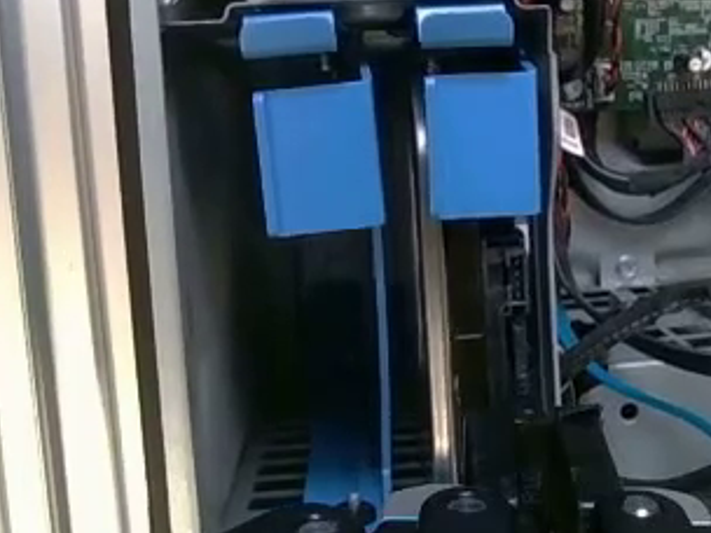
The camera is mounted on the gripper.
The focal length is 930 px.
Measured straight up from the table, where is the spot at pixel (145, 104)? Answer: 16.3 centimeters.
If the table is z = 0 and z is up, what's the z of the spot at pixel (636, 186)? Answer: 1.7 centimeters.
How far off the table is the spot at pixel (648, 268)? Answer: 0.0 centimeters.
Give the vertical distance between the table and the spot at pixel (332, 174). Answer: 15.1 centimeters.
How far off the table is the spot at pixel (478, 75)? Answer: 15.1 centimeters.
